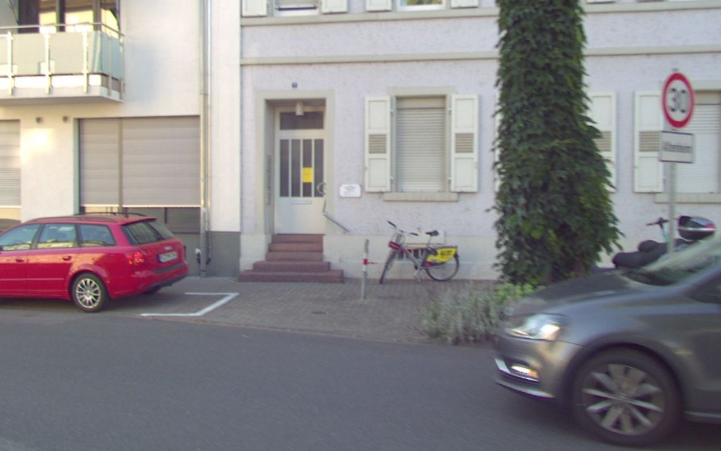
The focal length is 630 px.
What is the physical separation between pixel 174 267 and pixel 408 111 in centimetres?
553

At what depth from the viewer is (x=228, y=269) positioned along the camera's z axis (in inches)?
510

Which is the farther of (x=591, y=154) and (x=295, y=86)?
(x=295, y=86)

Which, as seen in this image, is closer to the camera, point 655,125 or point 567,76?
point 567,76

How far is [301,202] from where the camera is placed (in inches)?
532

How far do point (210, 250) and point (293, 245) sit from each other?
1.71 metres

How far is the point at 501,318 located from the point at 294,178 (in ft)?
23.5

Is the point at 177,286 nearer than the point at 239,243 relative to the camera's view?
Yes

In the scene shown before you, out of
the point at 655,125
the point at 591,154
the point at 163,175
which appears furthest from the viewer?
the point at 163,175

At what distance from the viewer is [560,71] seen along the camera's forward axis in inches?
287

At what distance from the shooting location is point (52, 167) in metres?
13.4

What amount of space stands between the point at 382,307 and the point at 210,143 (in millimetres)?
5255

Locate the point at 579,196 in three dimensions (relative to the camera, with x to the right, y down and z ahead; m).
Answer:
(2.46, -0.32, 7.29)

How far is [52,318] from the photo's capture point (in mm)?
9966

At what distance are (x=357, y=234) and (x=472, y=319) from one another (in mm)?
5802

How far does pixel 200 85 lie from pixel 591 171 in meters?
8.44

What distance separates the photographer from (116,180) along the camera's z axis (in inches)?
529

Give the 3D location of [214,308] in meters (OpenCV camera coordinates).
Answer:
(-2.41, 1.34, 10.44)

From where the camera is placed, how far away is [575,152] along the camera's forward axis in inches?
289

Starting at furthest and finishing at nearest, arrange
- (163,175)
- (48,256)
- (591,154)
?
(163,175) → (48,256) → (591,154)

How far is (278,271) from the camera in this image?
12.6 metres

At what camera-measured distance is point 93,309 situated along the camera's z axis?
9.51 m

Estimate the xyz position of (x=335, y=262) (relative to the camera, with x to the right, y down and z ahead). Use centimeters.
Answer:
(-51, 73, 1278)
